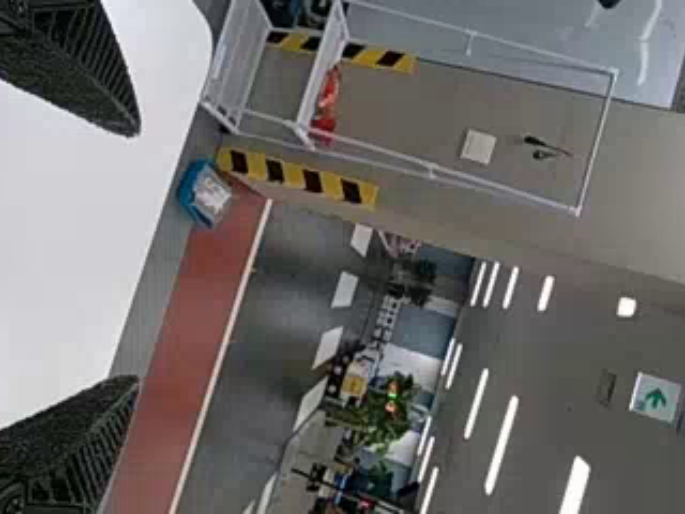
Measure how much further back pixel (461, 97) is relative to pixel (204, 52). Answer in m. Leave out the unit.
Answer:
1.58
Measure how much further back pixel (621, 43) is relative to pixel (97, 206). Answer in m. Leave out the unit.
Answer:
1.75
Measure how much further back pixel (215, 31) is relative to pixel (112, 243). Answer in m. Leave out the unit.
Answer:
1.43
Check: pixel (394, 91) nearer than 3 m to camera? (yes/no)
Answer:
Yes
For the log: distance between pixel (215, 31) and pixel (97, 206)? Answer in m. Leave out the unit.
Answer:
1.73
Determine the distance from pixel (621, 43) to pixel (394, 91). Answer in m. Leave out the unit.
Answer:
1.07
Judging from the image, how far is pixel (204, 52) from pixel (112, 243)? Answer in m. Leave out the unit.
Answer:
0.22
